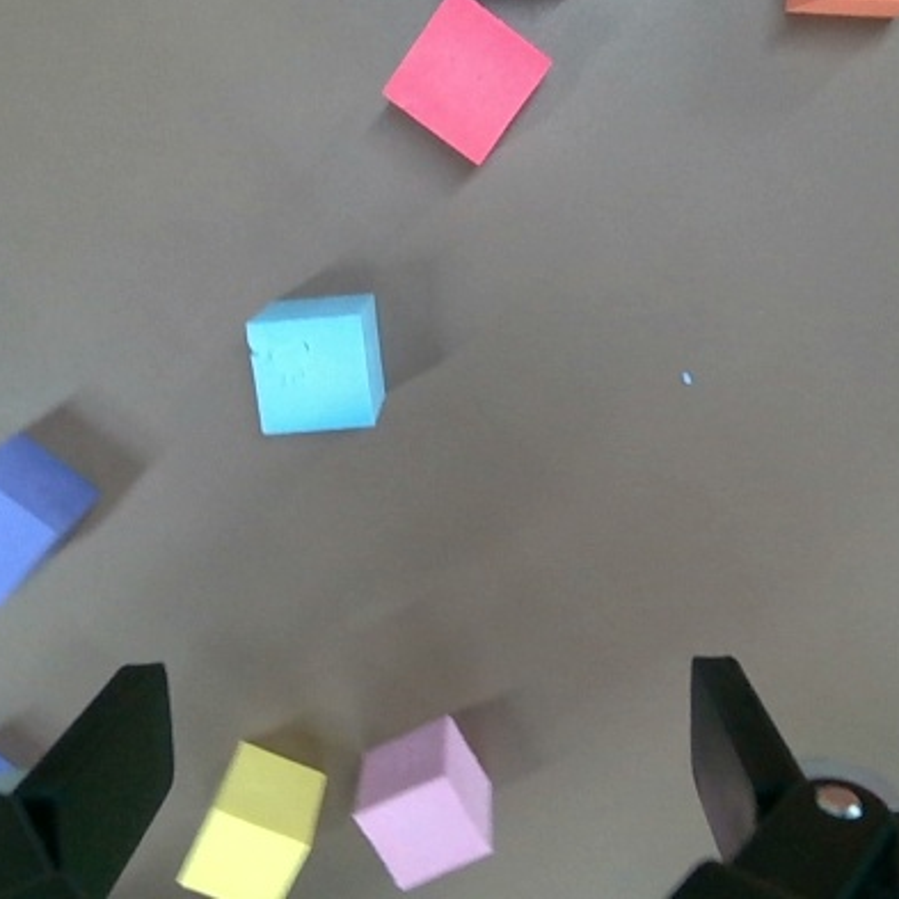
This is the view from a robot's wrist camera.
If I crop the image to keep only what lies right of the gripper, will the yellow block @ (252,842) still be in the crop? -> No.
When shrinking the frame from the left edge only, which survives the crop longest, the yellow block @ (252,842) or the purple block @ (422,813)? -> The purple block.
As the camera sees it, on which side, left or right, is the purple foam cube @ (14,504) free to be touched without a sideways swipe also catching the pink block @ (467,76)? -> Left.
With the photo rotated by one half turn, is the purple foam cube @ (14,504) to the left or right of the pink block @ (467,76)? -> Right.
